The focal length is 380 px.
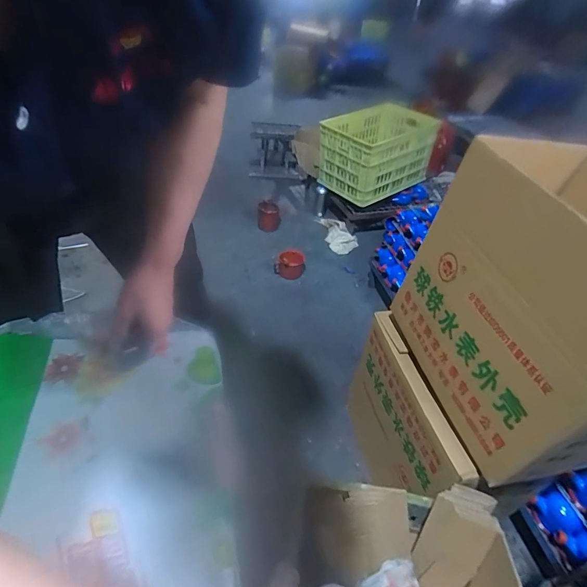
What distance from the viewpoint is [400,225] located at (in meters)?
1.379

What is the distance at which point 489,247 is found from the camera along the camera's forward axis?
0.558 meters

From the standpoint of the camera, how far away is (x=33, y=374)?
1.691ft

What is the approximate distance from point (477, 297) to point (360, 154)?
1.160m

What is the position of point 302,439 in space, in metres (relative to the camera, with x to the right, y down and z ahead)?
(0.025, 0.421, 1.088)

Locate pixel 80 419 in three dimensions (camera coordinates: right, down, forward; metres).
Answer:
(-0.271, 0.160, 0.482)

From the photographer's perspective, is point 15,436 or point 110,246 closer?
point 15,436

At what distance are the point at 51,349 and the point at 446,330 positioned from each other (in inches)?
25.08

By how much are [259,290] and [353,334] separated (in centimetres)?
42.6

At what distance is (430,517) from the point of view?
68.2 centimetres

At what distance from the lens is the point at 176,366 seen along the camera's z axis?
1.828 feet

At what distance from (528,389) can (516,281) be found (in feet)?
0.490

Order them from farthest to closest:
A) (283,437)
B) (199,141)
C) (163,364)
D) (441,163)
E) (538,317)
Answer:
(441,163) → (283,437) → (163,364) → (538,317) → (199,141)

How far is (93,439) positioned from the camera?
465mm

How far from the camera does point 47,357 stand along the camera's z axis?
0.540 m

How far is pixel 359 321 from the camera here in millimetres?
1408

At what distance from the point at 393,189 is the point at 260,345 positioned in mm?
970

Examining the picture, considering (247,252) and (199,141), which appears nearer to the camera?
(199,141)

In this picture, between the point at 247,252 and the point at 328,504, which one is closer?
the point at 328,504

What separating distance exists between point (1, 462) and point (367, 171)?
1.545 meters

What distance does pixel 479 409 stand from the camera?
2.004 feet

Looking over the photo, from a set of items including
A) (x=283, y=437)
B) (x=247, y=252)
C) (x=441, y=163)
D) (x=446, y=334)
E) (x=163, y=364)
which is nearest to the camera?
(x=163, y=364)

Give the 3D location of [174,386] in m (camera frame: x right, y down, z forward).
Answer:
(-0.169, 0.133, 0.539)
